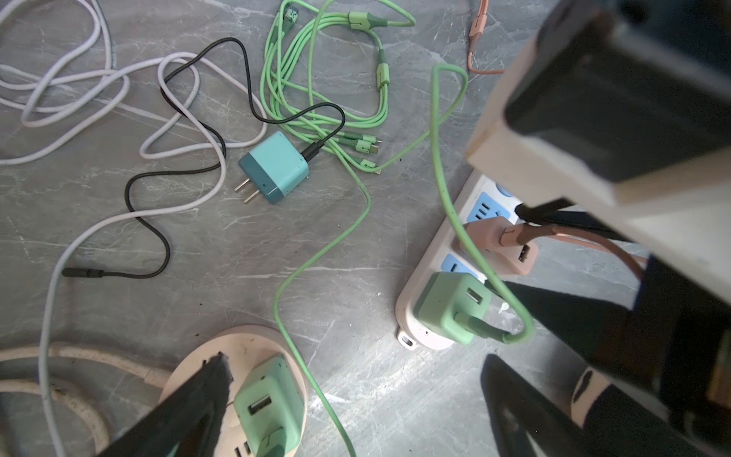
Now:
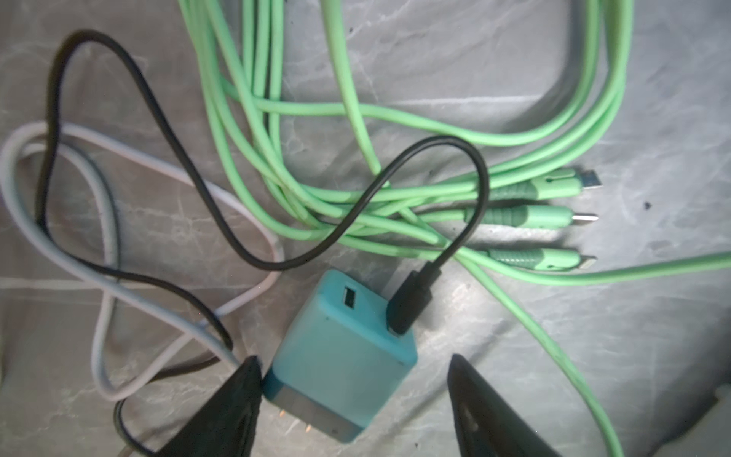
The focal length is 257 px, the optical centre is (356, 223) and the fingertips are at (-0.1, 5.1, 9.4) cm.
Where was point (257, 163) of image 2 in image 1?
[272, 90]
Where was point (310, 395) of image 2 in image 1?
[260, 165]
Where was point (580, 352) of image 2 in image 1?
[378, 214]
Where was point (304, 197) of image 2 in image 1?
[285, 103]
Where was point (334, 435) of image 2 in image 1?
[263, 188]
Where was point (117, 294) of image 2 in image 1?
[175, 123]
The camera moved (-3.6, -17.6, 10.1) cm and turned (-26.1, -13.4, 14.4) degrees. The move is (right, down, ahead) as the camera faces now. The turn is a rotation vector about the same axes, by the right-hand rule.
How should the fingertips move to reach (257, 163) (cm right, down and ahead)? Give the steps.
Same point in image 1: (272, 90)
Lens distortion: small, but non-square pixels can throw off triangulation
Estimated depth ≈ 8.2 cm
Right of the camera = (x − centre x) × depth ÷ focal length = (257 − 356) × 8.2 ÷ 257 = -3.2 cm
Down from the camera = (y − centre y) × depth ÷ focal length = (163 − 223) × 8.2 ÷ 257 = -1.9 cm
Offset = (right, down, depth) − fingertips = (-3.2, -1.9, 8.2) − (-0.1, 5.1, 9.4) = (-3.1, -7.0, -1.2) cm
If I closed now, would that point be between the fingertips? no
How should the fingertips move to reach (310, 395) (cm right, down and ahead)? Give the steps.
Same point in image 1: (260, 165)
Lens distortion: small
Corrected for the turn = (260, 165) rotated by (26.1, 13.4, -14.4) degrees = (283, 53)
Shift in y = 53 − 395 = -342 px
Pixels from centre = 53 − 223 = -170 px
Depth = (focal length × move down − pixels from centre × move ahead) ÷ shift = (257 × (-17.6) − (-170) × 10.1) ÷ (-342) = (-4523.2 − (-1717)) ÷ (-342) = -2806.2 ÷ (-342) = 8.2 cm
Right of the camera ≈ -1.5 cm
Down from the camera ≈ 5.1 cm
Offset = (right, down, depth) − fingertips = (-1.5, 5.1, 8.2) − (-0.1, 5.1, 9.4) = (-1.4, 0.0, -1.2) cm
If I closed now, would that point be between the fingertips? yes
